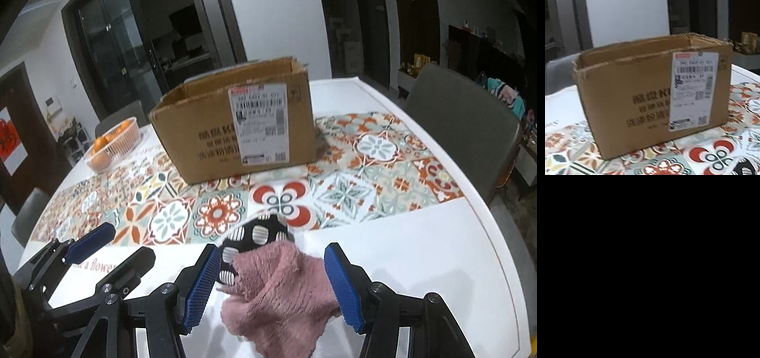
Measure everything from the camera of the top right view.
The image puts the point at [566, 35] at a depth of 1.5 m.
From the viewpoint of this photo, the point at [665, 75] is 0.3 m away.
The camera sees the point at [716, 24] at a depth of 2.8 m.
The camera sees the point at [673, 21] at a depth of 3.7 m.
In this image, the depth of the point at [741, 58] is roughly 2.3 m.
The distance of the point at [719, 37] from the point at [752, 96] is about 2.5 m.
The segment joining the point at [665, 75] and the point at [673, 21] has a length of 3.7 m.
The depth of the point at [752, 96] is 0.5 m.
